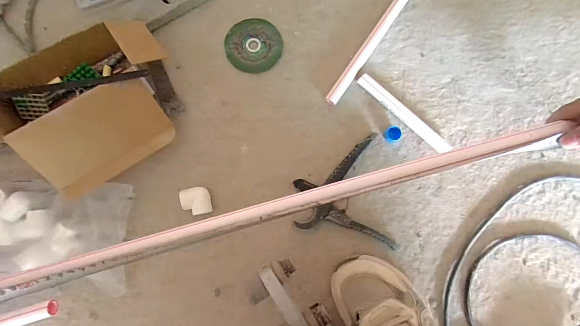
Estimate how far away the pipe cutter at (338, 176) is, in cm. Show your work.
Edge pixels: (375, 132), (375, 238)
Physical size parallel to the image plane ≈ 16.7 cm
Size in the image = 238 - 132 = 106 px
Focal length ≈ 310 px
Distance = focal length * physical size / size in the image = 310 * 16.7 / 106 = 48.8 cm
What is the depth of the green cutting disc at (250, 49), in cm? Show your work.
Edge pixels: (224, 46), (283, 46)
Physical size parallel to the image plane ≈ 10.0 cm
Size in the image = 283 - 224 = 59 px
Distance = focal length * physical size / size in the image = 310 * 10.0 / 59 = 52.5 cm
